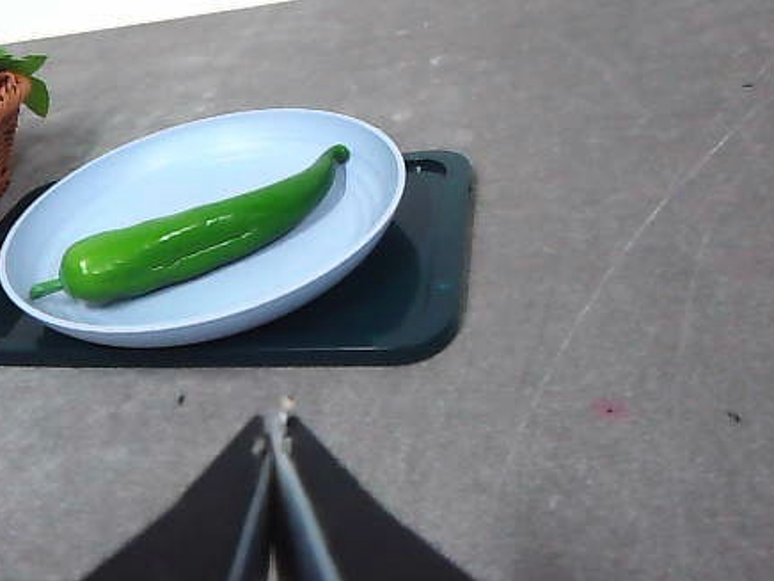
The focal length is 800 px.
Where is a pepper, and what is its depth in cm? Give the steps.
Position in the image: (139, 258)
Edges: (184, 210), (206, 270)
Size in the image = √((206 − 184)² + (270 − 210)²) = 64 px
Actual size ≈ 3.0 cm
Depth = focal length × actual size / size in the image = 800 × 3.0 / 64 = 37.5 cm
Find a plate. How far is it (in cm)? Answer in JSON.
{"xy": [213, 159], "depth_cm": 45.8}
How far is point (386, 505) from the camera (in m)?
0.26
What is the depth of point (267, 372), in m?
0.33
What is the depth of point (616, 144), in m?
0.40
